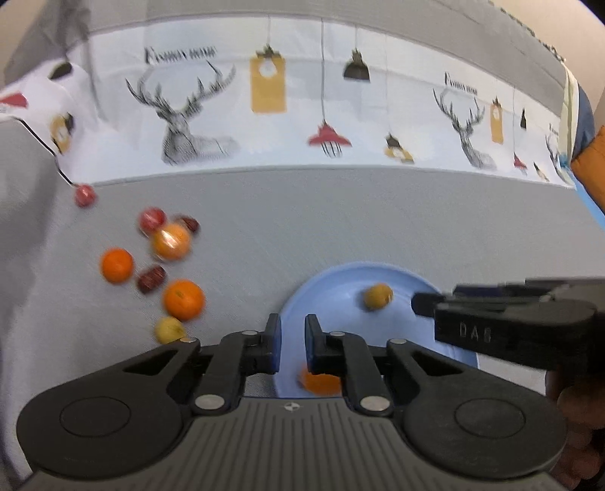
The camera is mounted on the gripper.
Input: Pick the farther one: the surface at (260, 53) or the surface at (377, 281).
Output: the surface at (260, 53)
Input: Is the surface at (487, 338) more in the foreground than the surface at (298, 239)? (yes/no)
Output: yes
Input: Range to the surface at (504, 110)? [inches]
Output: ~21.8 in
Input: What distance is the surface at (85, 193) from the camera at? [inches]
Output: ~11.7 in
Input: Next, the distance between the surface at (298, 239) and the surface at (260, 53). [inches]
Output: ~13.7 in
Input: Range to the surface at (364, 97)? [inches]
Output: ~18.4 in
